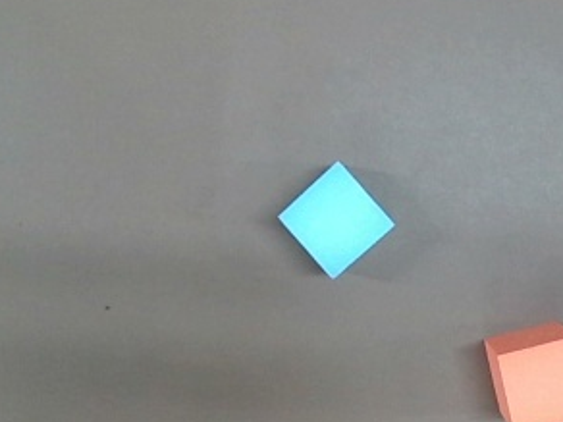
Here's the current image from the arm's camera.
Operator: What distance separates the spot at 326,236 from the camera? Use inches. Number only.
Robot: 20.9
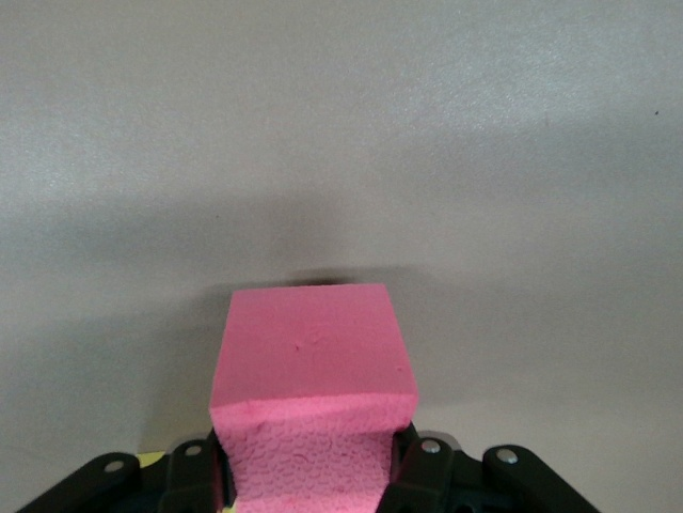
Operator: What distance separates the spot at 69,155 from the camera? Use inches. Number only.
Robot: 7.0
